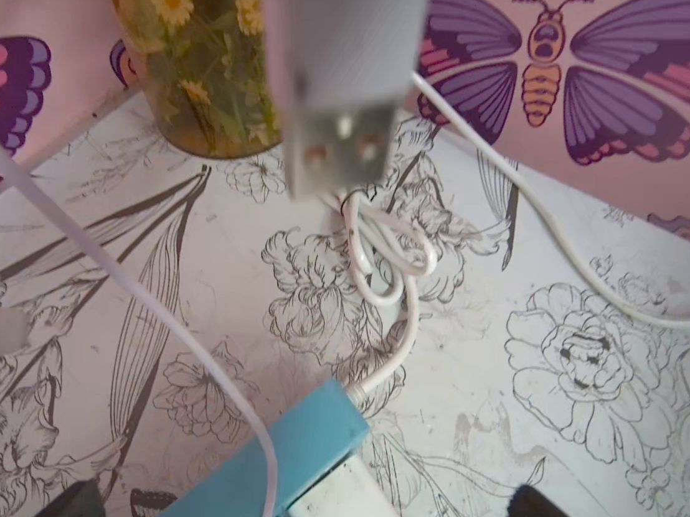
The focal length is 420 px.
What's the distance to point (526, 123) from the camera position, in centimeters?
around 40.5 cm

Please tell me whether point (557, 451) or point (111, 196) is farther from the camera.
point (111, 196)

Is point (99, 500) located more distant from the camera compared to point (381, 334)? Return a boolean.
false

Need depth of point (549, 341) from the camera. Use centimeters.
around 29.7 cm

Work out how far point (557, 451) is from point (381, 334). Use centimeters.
around 12.1 cm

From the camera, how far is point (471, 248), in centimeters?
around 33.2 cm

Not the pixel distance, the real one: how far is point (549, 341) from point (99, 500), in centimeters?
around 28.3 cm

